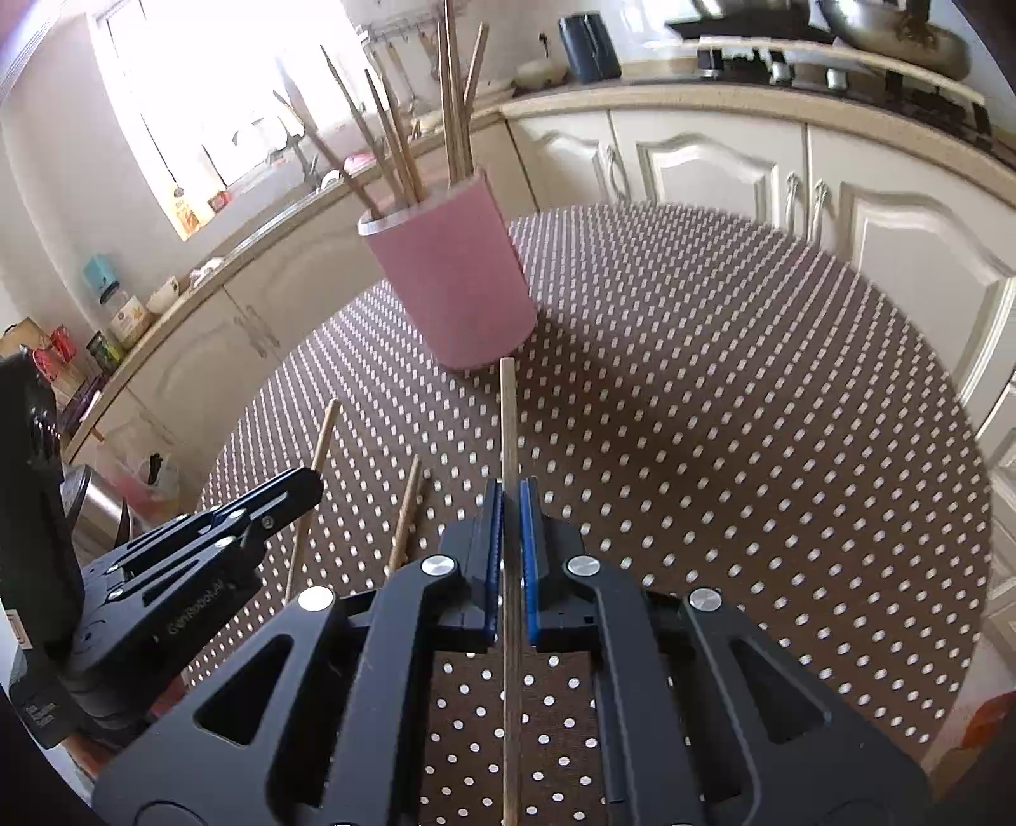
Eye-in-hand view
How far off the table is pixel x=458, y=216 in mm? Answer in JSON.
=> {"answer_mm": 97}
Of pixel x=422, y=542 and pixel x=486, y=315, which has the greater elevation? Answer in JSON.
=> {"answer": "pixel x=486, y=315"}
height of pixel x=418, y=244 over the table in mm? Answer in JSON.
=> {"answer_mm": 93}
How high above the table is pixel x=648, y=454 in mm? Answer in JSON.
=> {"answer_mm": 0}
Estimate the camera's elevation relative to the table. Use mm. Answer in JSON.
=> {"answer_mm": 157}
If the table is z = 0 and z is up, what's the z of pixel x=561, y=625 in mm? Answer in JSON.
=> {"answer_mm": 83}
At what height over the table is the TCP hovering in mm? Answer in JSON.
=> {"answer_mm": 45}
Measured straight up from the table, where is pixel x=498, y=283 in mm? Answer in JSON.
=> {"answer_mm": 47}
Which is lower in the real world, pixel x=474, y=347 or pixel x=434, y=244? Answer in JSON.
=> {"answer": "pixel x=474, y=347"}
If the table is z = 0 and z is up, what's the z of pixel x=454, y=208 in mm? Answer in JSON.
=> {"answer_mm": 102}
